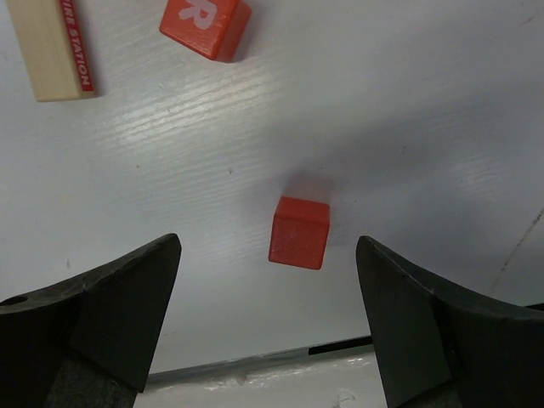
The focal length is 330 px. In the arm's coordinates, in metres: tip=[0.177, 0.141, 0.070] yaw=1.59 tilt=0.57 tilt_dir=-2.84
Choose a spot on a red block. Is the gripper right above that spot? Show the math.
Red block: at (301, 224)
Going straight down, the gripper lands at: (278, 220)
Offset right in the picture ≈ 0.012 m
Offset up in the picture ≈ -0.001 m
Picture right, in the arm's axes = (cos(yaw), sin(yaw)) = (cos(1.59), sin(1.59)) = (-0.019, 1.000)
Picture up, in the arm's axes = (-sin(yaw), cos(yaw)) = (-1.000, -0.019)
Move = offset right · picture right + offset up · picture up = 0.012 · (-0.019, 1.000) + (-0.001) · (-1.000, -0.019) = (0.001, 0.012) m
Target = tip + move = (0.177, 0.141) + (0.001, 0.012) = (0.178, 0.153) m
Length of the move = √(0.001² + 0.012²) = 0.012 m
Lined up (within 0.02 m)? 0.012 < 0.02, so yes
